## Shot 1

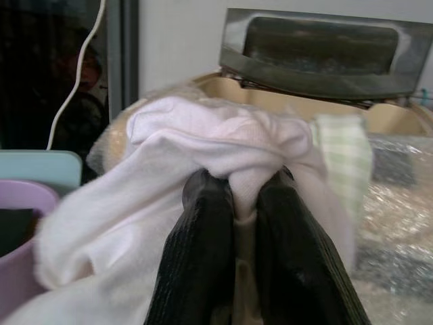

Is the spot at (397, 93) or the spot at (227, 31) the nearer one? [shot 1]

The spot at (397, 93) is closest.

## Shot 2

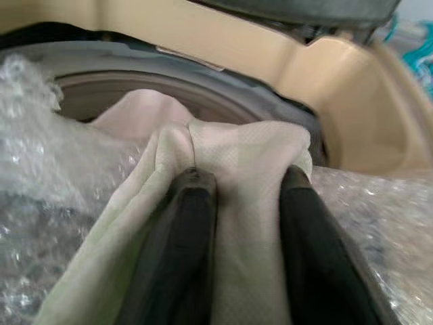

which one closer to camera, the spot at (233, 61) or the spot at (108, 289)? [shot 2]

The closer one is the spot at (108, 289).

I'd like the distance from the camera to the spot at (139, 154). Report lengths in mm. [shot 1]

I'd say 98 mm.

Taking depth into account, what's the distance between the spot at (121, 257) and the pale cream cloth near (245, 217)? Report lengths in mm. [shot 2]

Around 32 mm, point to point.

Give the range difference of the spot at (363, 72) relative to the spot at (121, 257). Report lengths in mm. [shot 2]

Around 246 mm deeper.

